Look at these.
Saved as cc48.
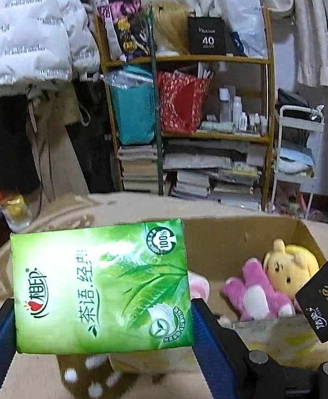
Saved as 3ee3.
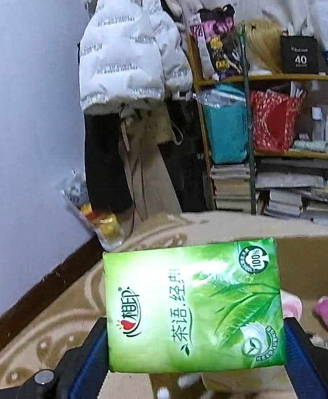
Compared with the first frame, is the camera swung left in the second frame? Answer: Yes.
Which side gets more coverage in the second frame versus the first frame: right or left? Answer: Left.
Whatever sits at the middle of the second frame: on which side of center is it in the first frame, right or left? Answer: Left.
